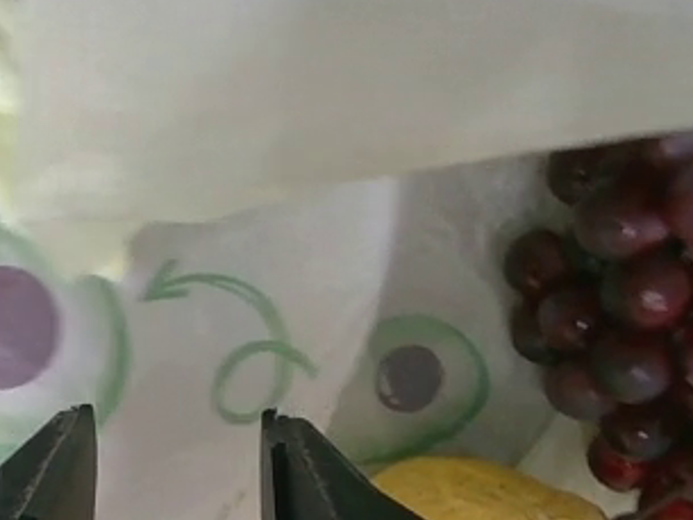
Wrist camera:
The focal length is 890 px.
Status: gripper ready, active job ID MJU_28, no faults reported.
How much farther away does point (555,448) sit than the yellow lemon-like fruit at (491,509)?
4.5 cm

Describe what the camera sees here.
A bunch of dark red grapes sits at the right, above a pale surface printed with green swirls and purple dots. Part of something yellow shows at the bottom, between the grapes and the dark gripper fingers. A plain whitish sheet or cloth covers the top of the view.

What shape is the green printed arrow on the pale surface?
It is a curved line with a loop at one end and an arrowhead at the other.

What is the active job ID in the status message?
MJU_28

